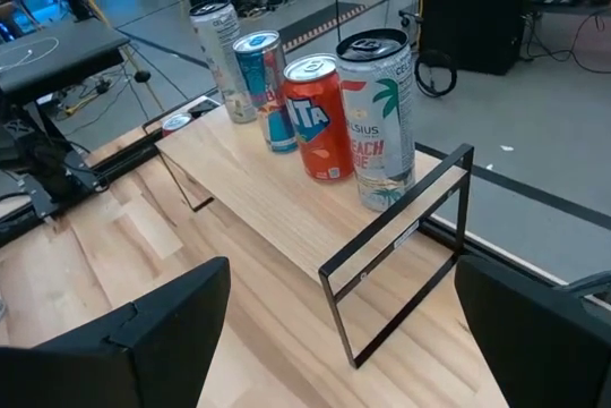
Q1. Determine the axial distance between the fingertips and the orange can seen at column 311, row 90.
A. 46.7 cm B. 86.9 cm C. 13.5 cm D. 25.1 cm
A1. D.

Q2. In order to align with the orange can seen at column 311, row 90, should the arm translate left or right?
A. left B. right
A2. A.

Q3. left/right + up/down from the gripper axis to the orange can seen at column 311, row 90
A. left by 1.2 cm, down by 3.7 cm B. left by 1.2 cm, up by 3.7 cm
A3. B.

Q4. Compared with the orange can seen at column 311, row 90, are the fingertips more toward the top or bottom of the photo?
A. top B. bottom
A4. B.

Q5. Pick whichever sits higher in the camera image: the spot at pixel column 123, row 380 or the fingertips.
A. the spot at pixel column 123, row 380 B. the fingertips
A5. B.

